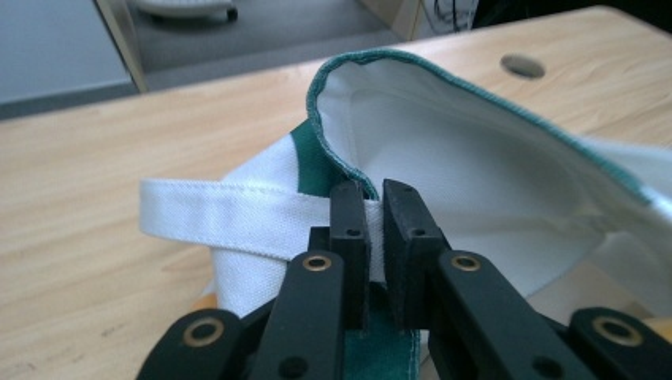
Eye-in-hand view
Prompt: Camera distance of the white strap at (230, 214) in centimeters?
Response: 12.0 centimetres

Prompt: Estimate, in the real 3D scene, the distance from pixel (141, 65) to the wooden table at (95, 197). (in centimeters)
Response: 135.9 centimetres

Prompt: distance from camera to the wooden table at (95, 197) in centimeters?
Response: 23.3 centimetres

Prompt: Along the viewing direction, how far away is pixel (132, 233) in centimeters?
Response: 21.7 centimetres

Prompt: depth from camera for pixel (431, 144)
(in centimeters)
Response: 15.3 centimetres

